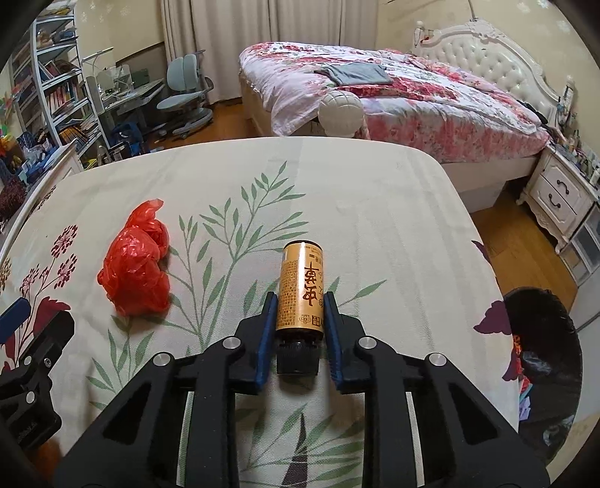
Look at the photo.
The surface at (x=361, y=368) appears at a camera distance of 6.6 centimetres.
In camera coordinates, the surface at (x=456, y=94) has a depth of 55.7 centimetres.
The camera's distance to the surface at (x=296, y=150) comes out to 23.6 centimetres.
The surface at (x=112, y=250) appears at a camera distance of 10.0 centimetres.
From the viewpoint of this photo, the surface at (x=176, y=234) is 16.3 centimetres away.
